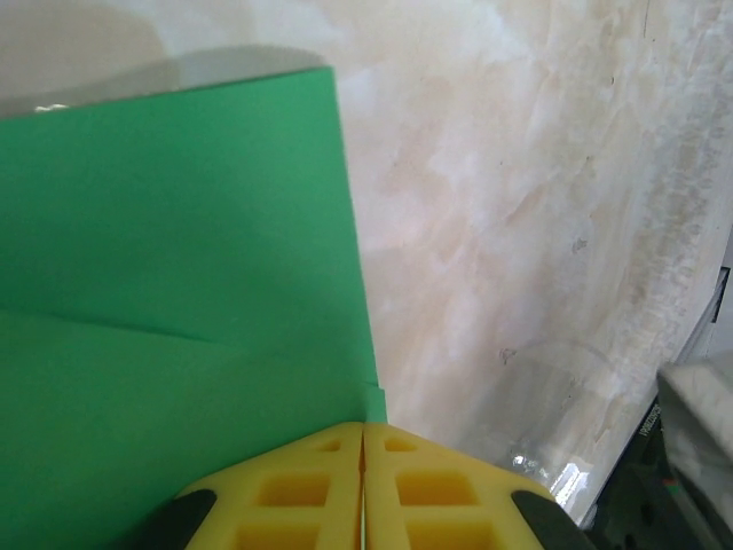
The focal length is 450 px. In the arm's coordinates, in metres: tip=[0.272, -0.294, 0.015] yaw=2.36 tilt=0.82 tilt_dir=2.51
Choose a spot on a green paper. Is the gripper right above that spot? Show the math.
Green paper: pixel (172, 287)
Spot straight below the gripper: (357, 440)
Offset right in the image ≈ -0.034 m
Offset up in the image ≈ 0.043 m
Image right, in the arm's axes = (cos(yaw), sin(yaw)) = (cos(2.36), sin(2.36)) = (-0.710, 0.704)
Image up, in the arm's axes = (-sin(yaw), cos(yaw)) = (-0.704, -0.710)
Move = offset right × image right + offset up × image up = -0.034 × (-0.710, 0.704) + 0.043 × (-0.704, -0.710) = (-0.006, -0.054) m
Target = tip + move = (0.272, -0.294) + (-0.006, -0.054) = (0.266, -0.348) m
Distance to move = √((-0.006)² + (-0.054)²) = 0.054 m
Lined up (within 0.02 m)? 0.054 ≥ 0.02, so no
